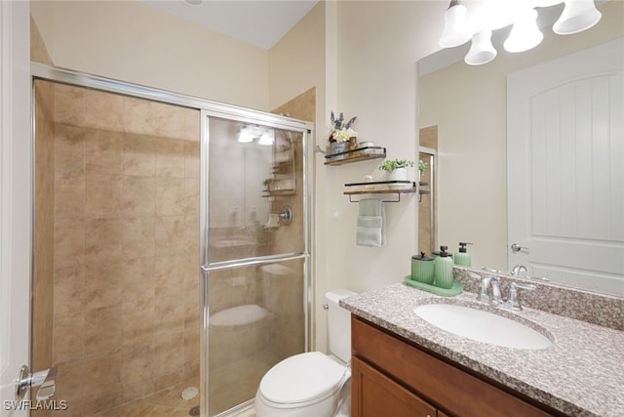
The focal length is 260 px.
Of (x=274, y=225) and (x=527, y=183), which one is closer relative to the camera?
(x=527, y=183)

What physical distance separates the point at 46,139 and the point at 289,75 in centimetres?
170

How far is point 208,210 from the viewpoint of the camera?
1500 millimetres

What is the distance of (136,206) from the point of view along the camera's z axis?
1.95 m

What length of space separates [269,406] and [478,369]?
97cm

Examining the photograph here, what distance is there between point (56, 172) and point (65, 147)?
0.17 metres

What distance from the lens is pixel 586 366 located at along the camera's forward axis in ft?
2.18

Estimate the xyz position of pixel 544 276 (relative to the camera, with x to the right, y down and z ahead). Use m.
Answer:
(0.92, 0.27, 1.03)

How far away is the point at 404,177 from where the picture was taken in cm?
140

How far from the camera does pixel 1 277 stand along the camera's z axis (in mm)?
528

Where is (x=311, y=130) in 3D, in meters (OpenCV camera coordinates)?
(0.00, -0.58, 1.93)

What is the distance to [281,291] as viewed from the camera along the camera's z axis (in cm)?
189

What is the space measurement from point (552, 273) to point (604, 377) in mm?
474

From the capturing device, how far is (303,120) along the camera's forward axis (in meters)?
2.04

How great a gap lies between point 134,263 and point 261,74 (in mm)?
1999

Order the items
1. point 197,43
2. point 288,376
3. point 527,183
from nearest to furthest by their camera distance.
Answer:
point 527,183
point 288,376
point 197,43

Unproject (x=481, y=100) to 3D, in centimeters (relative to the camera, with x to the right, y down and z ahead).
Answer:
(78, -50, 119)

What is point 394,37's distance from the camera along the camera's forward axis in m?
1.54

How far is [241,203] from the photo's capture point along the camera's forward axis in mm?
1659

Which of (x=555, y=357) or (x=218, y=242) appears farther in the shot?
(x=218, y=242)

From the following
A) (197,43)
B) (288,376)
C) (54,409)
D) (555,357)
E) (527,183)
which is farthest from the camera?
(197,43)

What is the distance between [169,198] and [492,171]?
217 centimetres
